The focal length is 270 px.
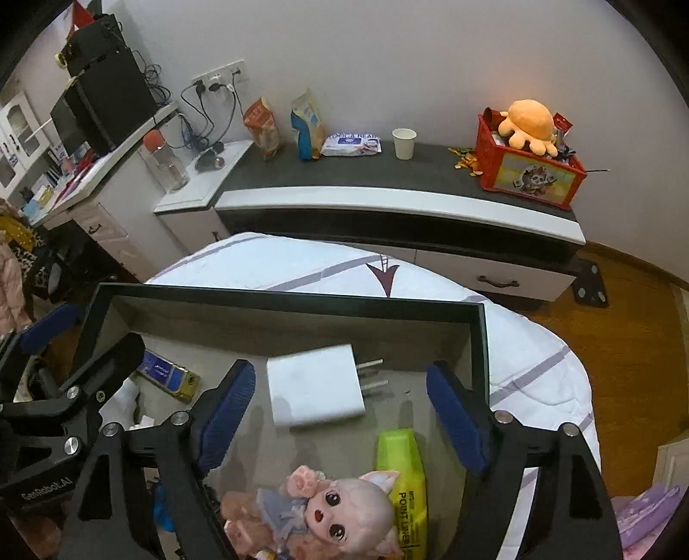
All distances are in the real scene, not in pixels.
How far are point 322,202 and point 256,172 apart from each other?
32.7 centimetres

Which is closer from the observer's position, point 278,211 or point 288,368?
point 288,368

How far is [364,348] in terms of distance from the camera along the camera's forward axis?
0.152 m

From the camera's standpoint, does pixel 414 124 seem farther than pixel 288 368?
Yes

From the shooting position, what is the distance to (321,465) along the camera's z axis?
13.1 centimetres

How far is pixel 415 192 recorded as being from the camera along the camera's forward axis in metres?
0.667

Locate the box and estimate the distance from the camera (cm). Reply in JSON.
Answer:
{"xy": [280, 298], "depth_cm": 13.1}

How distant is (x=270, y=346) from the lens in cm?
16.7

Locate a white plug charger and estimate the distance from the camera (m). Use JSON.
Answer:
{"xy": [315, 389], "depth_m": 0.131}

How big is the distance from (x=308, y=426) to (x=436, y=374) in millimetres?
84

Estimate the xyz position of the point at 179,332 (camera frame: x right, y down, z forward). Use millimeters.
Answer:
(-128, 30, 184)

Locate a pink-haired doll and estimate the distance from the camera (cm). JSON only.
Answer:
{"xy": [341, 513], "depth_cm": 8.0}

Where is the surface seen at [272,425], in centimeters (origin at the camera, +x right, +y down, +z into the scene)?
(-4.1, 8.0, 14.6)

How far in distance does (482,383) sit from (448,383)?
0.018 m

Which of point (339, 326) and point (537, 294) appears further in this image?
point (537, 294)

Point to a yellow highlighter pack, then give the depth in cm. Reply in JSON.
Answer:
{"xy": [401, 483], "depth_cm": 10.7}

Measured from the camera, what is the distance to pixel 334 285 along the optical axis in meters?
0.189

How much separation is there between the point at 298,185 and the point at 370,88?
1.348ft

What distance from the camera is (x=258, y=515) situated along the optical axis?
79 mm

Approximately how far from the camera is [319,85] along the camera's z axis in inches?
26.42

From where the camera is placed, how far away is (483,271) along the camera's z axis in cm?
74.7
